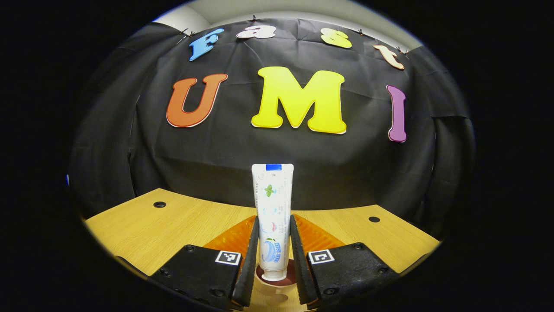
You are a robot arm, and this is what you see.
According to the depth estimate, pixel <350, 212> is 442 mm from the camera.
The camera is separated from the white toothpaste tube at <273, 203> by 117 mm.
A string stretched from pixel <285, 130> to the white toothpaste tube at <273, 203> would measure 380 mm.
